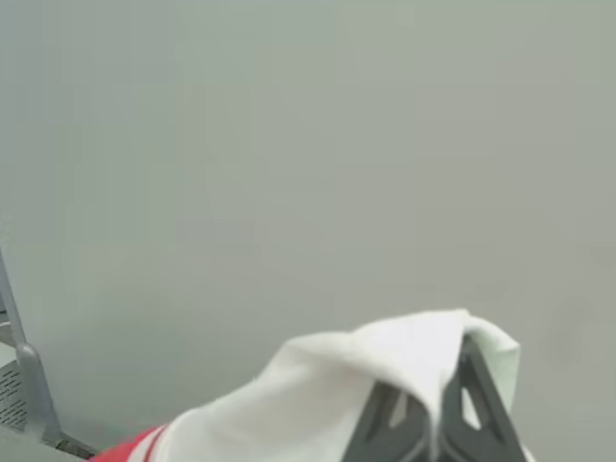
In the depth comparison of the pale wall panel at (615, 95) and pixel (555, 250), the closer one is the pale wall panel at (615, 95).
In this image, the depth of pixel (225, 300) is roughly 70.0cm.
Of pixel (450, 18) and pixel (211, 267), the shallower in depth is pixel (450, 18).
